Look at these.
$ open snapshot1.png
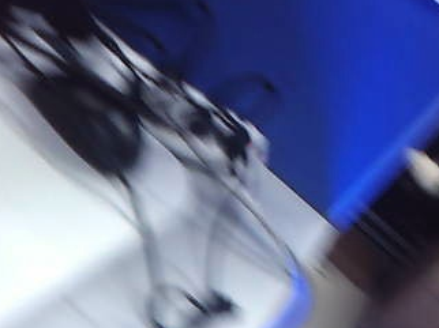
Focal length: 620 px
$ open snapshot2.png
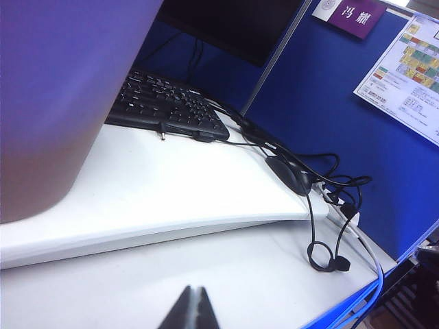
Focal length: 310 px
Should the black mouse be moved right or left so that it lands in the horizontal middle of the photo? Left
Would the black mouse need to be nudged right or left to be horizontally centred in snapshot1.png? Right
